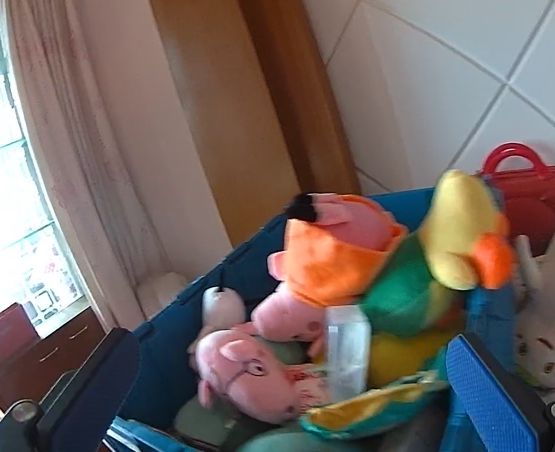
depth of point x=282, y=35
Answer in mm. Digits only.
827
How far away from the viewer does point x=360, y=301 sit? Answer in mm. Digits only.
369
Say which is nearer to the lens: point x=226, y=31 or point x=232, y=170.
point x=226, y=31
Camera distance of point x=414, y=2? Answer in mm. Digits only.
725
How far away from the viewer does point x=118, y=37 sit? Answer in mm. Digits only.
1262
